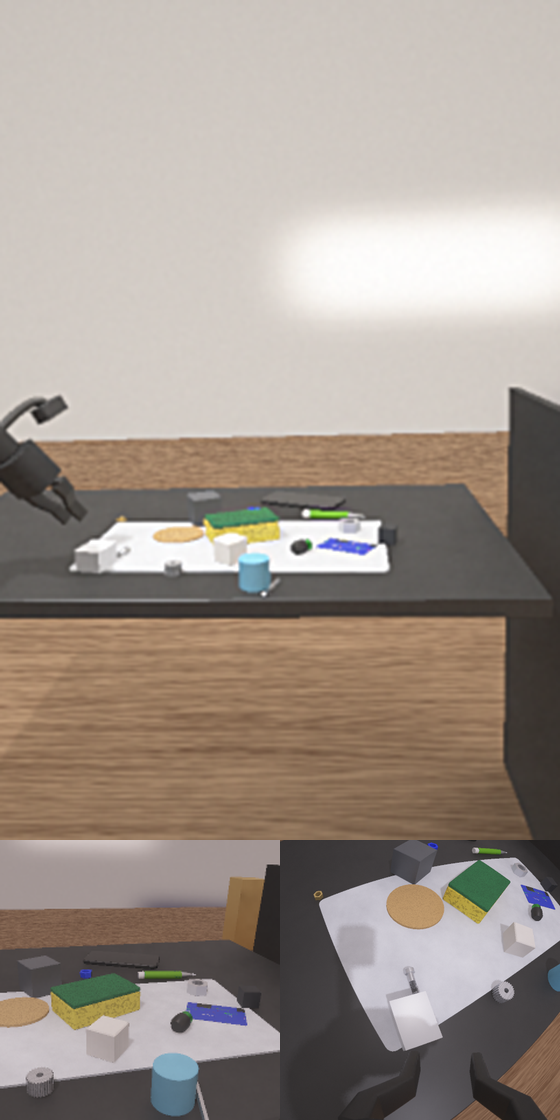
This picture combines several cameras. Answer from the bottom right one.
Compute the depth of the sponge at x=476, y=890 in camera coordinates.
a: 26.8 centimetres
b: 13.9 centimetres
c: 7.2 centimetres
a: 26.8 centimetres
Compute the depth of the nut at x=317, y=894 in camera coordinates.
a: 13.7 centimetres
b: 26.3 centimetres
b: 26.3 centimetres
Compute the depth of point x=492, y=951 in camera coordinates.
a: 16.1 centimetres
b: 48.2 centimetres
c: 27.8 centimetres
c: 27.8 centimetres
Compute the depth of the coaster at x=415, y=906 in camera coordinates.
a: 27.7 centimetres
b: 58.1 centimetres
a: 27.7 centimetres
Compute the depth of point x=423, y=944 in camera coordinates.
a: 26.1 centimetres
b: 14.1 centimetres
a: 26.1 centimetres
